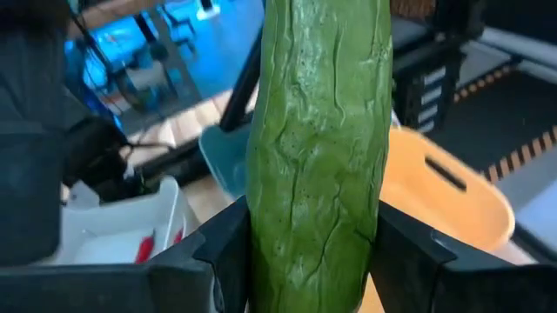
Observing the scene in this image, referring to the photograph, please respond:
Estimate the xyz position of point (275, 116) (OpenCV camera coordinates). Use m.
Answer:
(-0.002, -0.012, 0.076)

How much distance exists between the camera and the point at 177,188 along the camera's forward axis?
30.0 cm

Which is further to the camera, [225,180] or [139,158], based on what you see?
[139,158]

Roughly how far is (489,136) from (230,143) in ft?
4.581

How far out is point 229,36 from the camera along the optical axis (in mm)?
2500

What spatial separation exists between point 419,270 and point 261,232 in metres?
0.041

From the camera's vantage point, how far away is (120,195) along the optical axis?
371mm

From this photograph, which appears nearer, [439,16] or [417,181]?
[417,181]

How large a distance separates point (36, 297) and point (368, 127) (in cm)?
7.2

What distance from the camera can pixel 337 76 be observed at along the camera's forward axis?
7.3 cm

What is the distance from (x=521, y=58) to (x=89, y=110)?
2.079 meters

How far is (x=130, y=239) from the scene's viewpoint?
0.366 meters

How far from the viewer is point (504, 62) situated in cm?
160.9

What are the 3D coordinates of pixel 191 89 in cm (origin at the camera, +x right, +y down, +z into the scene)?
(-59.1, -45.6, 184.1)

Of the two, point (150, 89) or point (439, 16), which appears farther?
point (150, 89)

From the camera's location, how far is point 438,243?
0.066m

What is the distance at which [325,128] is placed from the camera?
74 mm

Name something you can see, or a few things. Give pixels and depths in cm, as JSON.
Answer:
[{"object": "basket", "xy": [444, 196], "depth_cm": 26.9}, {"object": "cucumber", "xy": [318, 149], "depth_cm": 7.4}]
